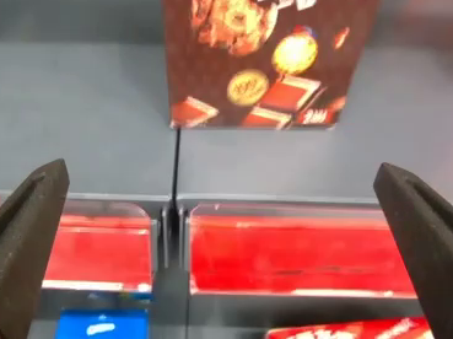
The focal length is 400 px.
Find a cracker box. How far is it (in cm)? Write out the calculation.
Position in the image: (269, 22)
Edge pixels: (166, 47), (362, 47)
Size in the image = 362 - 166 = 196 px
Actual size ~ 8.9 cm
Distance = focal length * actual size / size in the image = 400 * 8.9 / 196 = 18.2 cm
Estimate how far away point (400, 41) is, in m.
0.273
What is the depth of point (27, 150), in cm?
21.1
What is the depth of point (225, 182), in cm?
19.7
